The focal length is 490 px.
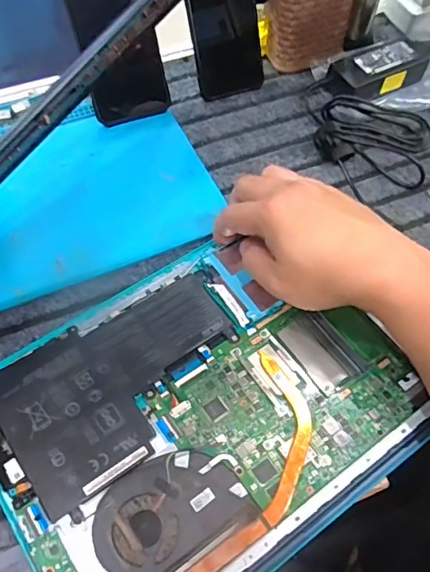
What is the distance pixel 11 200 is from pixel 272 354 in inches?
11.46

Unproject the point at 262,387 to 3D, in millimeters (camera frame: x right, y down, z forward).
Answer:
(36, 79, 376)

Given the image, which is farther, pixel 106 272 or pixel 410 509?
pixel 410 509

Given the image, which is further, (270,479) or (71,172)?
(71,172)

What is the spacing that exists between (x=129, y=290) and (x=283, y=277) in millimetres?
145

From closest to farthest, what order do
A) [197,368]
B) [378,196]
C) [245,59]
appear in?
1. [197,368]
2. [378,196]
3. [245,59]

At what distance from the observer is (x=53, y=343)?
0.392m

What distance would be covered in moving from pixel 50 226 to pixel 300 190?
0.241 m

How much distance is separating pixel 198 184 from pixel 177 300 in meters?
0.140

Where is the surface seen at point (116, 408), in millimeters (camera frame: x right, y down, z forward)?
(-74, 92, 363)

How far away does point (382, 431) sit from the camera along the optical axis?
36.3 cm

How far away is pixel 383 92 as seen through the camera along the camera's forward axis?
1.865 ft

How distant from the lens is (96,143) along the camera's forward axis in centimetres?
51.7

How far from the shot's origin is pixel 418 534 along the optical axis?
20.11 inches

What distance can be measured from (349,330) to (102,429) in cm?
21.2

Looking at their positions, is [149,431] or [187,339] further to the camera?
[187,339]

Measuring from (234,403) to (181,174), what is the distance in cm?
24.6

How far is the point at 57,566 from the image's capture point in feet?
1.026

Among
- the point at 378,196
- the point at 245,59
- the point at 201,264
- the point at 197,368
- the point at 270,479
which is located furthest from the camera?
the point at 245,59

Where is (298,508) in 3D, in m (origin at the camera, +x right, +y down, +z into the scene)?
(0.058, 0.154, 0.333)

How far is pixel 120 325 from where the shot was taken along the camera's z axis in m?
0.399

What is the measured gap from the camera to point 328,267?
339 millimetres

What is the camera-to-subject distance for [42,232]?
46.1cm
